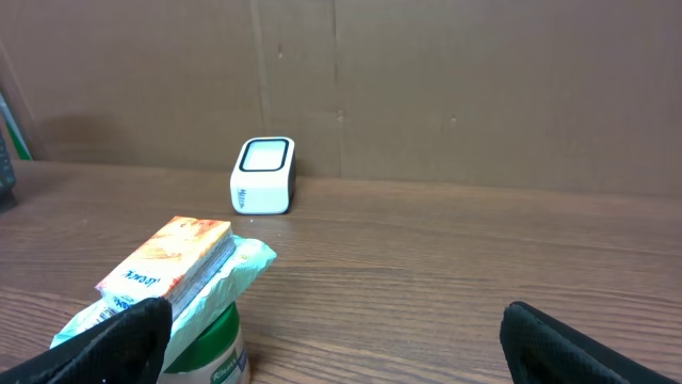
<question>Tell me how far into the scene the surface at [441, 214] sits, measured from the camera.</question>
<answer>roughly 51.6 centimeters</answer>
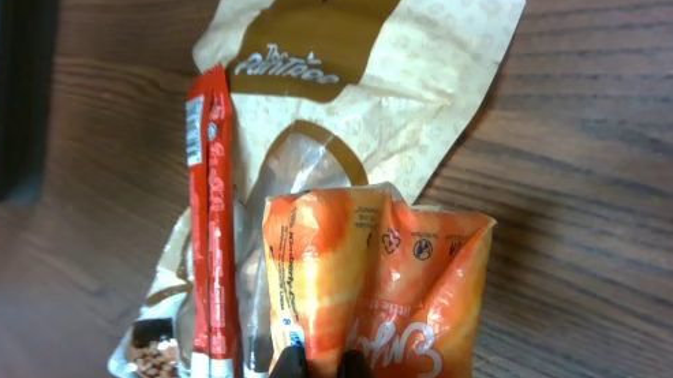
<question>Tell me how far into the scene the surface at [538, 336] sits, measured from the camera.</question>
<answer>roughly 14.6 centimeters</answer>
